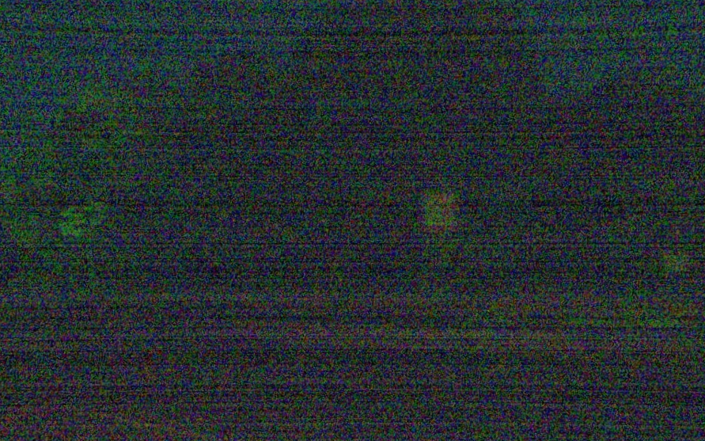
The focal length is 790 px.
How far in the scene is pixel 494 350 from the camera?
1025 cm

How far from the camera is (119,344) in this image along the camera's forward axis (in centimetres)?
1685

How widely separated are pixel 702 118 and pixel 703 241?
5.04 metres

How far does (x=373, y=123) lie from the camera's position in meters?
33.3

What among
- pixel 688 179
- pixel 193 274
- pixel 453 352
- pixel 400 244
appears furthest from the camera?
pixel 193 274

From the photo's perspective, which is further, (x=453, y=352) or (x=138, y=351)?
(x=138, y=351)

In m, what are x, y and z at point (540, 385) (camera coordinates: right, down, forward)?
(2.31, 1.98, 9.58)

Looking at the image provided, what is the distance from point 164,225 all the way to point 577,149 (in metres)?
28.5

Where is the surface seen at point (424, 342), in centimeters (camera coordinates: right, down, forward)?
(102, 168, 1109)

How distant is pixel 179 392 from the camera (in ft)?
34.0

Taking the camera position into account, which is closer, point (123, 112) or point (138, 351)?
point (138, 351)

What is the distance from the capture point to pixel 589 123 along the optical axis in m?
35.6

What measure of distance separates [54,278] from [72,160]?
405 inches

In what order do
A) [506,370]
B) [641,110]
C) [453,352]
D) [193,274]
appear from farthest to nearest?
[193,274] > [641,110] > [453,352] > [506,370]

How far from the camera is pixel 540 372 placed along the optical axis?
9.78m

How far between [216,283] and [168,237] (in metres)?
4.07

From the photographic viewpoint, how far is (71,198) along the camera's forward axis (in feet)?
172

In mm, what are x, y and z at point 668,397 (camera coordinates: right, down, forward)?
(3497, 1902, 8597)

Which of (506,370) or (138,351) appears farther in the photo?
(138,351)

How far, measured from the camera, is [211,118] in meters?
41.1

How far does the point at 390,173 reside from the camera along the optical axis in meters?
30.9

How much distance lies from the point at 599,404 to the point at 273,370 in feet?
18.5

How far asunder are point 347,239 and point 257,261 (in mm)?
7955
